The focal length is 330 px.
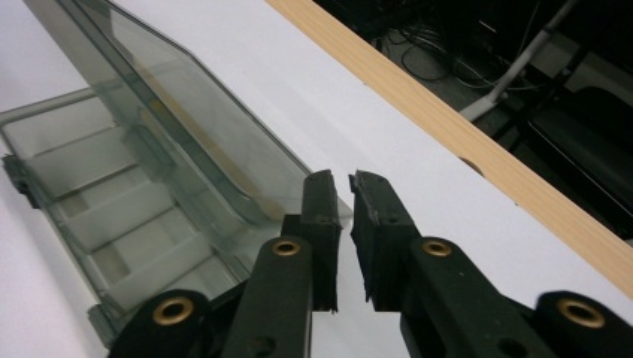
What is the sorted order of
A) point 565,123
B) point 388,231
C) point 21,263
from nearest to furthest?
point 388,231
point 21,263
point 565,123

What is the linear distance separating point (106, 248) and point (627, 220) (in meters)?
0.98

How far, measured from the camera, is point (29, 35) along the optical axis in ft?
1.01

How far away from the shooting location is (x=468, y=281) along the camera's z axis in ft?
0.20

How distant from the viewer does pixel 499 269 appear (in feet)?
0.87

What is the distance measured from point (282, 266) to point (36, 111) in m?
0.25

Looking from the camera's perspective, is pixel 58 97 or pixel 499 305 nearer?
pixel 499 305

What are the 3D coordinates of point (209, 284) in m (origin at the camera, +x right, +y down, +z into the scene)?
(-0.069, 0.069, 0.211)

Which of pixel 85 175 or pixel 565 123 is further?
pixel 565 123

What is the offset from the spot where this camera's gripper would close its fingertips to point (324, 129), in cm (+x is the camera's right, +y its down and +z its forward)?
(0.0, -5.5, 20.4)

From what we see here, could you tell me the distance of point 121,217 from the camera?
204 millimetres

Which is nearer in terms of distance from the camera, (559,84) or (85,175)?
(85,175)

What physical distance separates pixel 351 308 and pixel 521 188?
0.849ft

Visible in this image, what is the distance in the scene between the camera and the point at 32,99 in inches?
10.48

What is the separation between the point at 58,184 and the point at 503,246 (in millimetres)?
342

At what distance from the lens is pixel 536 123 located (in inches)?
32.98

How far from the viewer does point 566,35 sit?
120.7cm

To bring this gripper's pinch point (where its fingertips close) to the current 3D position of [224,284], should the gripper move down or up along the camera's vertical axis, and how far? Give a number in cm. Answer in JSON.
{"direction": "down", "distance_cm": 6.3}

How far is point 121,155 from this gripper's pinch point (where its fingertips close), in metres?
0.19

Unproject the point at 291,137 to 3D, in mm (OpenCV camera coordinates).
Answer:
(-22, -38, 301)

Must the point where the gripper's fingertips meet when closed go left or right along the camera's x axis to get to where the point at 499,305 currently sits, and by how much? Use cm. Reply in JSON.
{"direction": "right", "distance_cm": 2.2}

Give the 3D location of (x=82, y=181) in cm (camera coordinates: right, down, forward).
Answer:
(-16.3, 0.2, 22.5)

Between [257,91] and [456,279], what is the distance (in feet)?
0.99

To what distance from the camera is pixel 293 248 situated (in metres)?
0.07

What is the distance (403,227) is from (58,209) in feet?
0.78

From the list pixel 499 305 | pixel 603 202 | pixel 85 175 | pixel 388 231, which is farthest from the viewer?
pixel 603 202

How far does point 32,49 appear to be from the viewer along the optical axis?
0.30 metres
